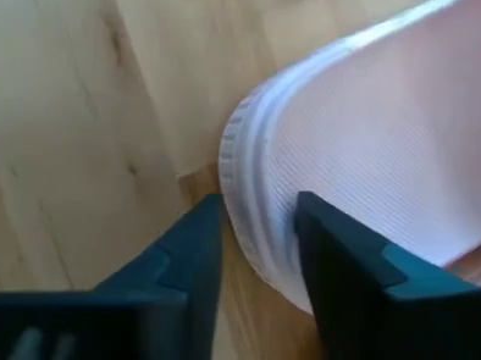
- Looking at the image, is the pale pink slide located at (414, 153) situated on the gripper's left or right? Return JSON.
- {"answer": "right"}
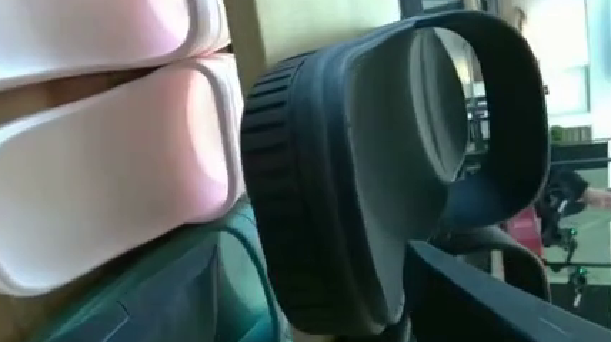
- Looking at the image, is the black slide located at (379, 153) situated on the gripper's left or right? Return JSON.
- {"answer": "right"}
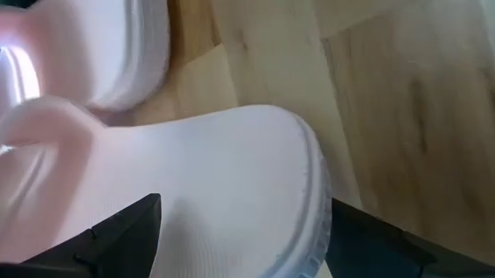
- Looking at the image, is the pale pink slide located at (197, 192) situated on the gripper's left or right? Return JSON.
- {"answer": "left"}
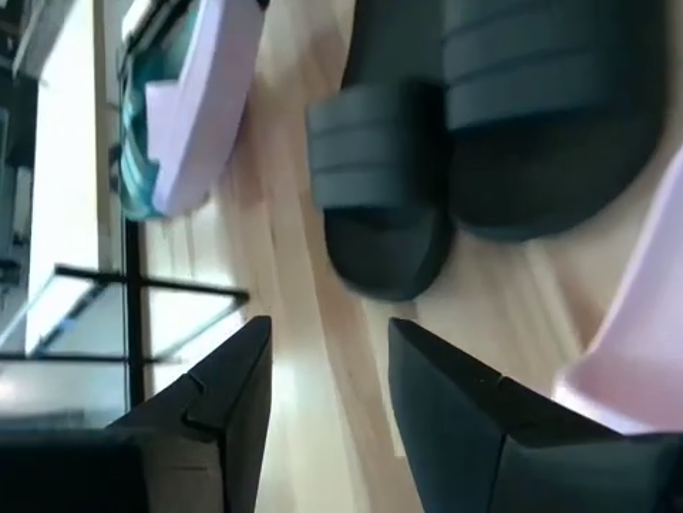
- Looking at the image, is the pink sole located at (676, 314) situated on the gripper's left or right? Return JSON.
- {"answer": "right"}
